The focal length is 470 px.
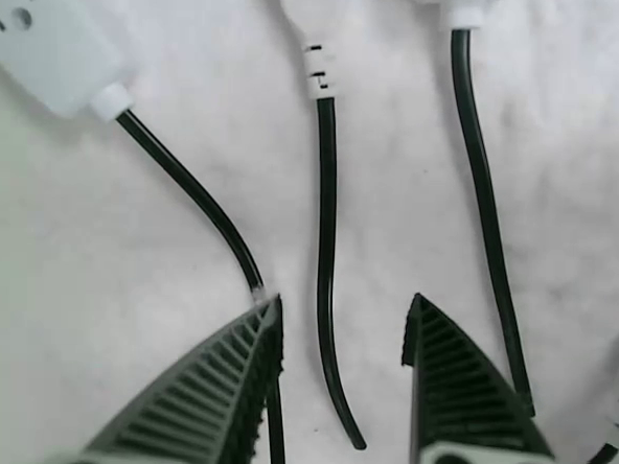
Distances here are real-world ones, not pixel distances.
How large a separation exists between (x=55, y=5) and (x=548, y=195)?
14.2 centimetres

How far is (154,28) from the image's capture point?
0.413 feet

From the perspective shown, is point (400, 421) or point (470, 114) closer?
point (470, 114)

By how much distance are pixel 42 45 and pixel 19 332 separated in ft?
0.323

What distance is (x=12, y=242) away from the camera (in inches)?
5.88

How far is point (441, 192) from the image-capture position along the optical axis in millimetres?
142

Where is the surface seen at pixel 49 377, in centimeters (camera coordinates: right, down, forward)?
(-9.2, 5.2, 16.8)

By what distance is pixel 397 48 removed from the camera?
0.417 ft

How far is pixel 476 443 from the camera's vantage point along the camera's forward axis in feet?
0.267

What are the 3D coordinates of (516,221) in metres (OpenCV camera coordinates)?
(0.062, -0.003, 0.145)

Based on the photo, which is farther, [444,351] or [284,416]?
[284,416]

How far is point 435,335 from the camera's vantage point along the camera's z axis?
109 mm

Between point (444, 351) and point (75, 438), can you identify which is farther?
point (75, 438)

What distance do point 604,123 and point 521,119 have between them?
0.023 m

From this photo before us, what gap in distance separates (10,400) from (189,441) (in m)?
0.128

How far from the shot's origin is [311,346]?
162mm

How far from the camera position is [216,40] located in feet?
0.416
